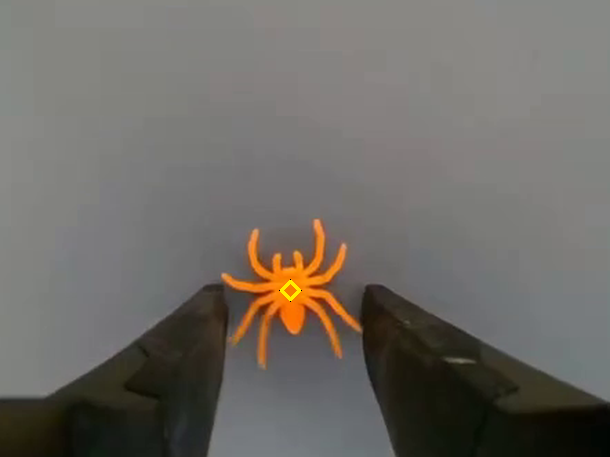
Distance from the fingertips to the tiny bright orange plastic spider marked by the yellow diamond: 1 cm.
